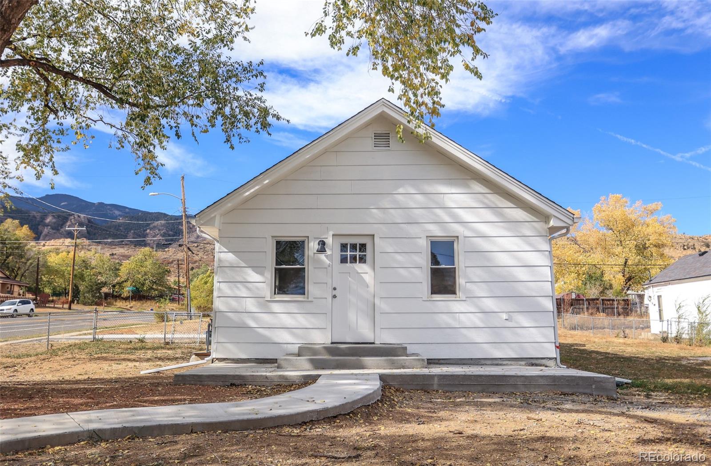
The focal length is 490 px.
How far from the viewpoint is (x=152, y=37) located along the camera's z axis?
10.8 meters

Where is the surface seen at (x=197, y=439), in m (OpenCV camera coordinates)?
(-1.50, 1.97, 4.64)

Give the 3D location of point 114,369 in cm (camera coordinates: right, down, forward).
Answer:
(-536, 305, 1086)

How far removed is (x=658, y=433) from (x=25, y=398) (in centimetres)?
829

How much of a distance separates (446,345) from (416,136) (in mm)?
4233

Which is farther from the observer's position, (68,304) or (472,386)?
(68,304)

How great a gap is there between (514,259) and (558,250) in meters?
36.1

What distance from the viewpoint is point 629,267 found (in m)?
42.3

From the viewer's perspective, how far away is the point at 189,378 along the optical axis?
8.20m

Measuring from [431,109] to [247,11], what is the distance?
515 centimetres

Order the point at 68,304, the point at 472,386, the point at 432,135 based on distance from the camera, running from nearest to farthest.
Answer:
the point at 472,386
the point at 432,135
the point at 68,304

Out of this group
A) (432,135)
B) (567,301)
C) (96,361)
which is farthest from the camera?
(567,301)

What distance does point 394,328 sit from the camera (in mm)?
9734

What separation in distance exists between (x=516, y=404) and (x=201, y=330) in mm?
19608

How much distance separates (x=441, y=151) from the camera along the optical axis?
10.1 meters

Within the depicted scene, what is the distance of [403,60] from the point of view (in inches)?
344

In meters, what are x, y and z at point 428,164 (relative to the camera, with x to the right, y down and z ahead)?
(1.52, -1.43, 10.16)

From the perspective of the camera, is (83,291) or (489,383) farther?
(83,291)

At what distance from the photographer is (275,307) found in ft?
32.2

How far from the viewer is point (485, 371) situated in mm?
8688

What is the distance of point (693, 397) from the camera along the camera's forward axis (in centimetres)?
785

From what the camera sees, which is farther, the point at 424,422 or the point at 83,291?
the point at 83,291

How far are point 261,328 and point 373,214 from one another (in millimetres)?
3241
